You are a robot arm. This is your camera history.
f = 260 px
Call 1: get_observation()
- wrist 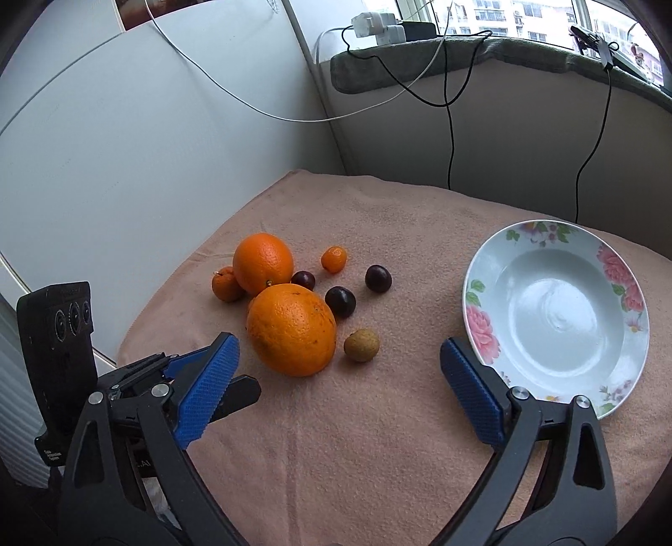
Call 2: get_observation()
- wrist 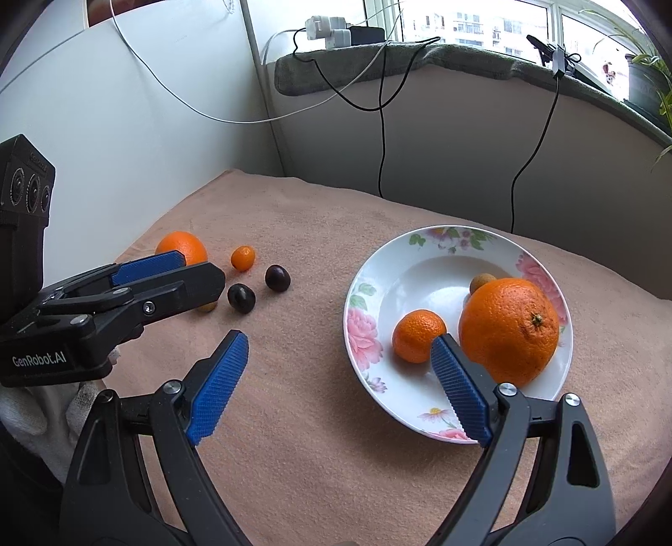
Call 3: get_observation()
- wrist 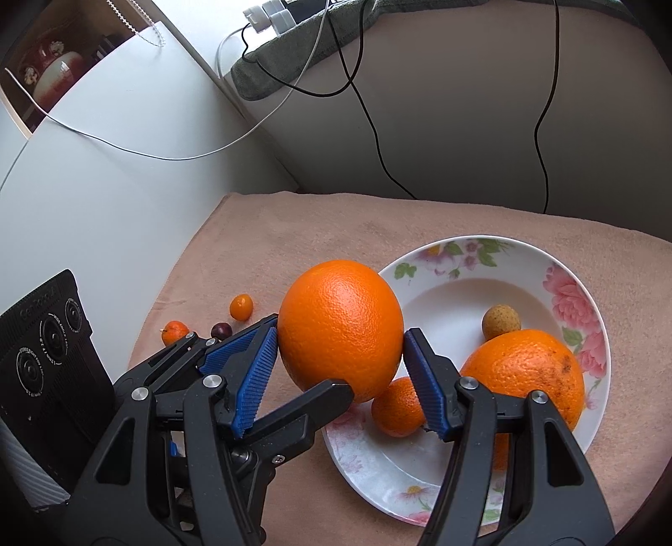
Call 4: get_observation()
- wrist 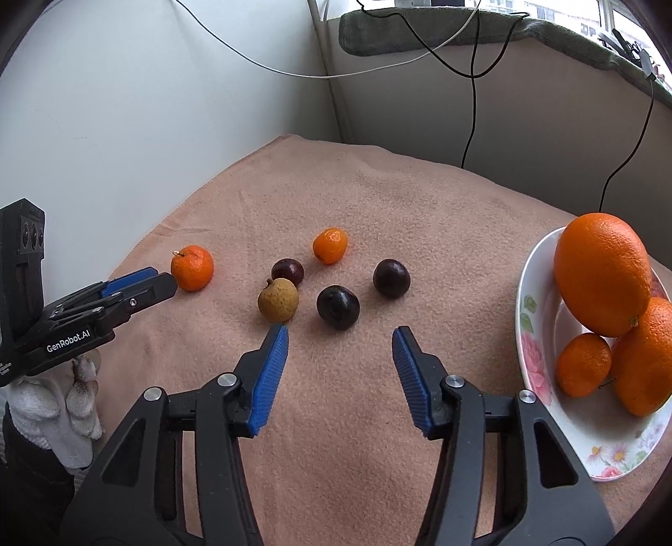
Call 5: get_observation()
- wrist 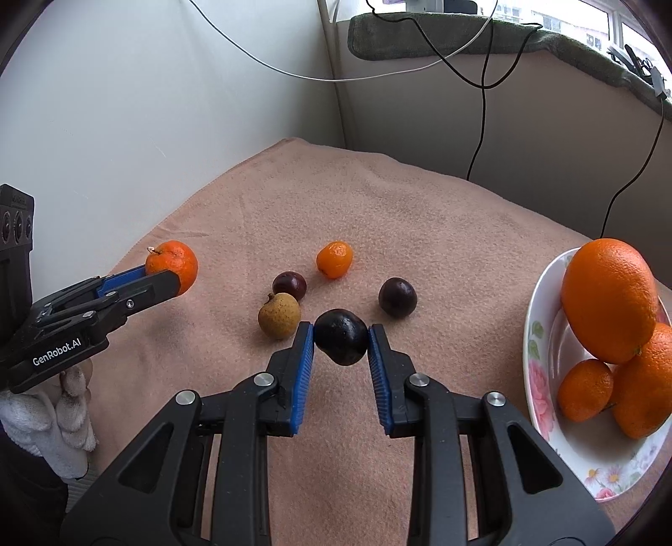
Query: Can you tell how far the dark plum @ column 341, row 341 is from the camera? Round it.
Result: 4 inches.
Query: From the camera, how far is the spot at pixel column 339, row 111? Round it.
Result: 17 inches.
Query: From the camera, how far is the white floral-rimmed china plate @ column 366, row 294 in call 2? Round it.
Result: 8 inches.
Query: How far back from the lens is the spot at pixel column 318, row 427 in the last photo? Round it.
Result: 5 inches.
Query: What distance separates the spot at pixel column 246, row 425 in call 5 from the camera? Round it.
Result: 2 inches.
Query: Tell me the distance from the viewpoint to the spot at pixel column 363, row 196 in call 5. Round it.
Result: 10 inches.
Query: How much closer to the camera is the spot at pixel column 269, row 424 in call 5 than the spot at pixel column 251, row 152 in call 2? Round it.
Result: 17 inches.
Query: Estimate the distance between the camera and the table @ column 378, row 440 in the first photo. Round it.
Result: 6 inches.
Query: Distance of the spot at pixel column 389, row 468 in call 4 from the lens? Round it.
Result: 4 inches.
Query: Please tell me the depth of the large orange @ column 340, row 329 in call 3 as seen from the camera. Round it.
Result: 4 inches.
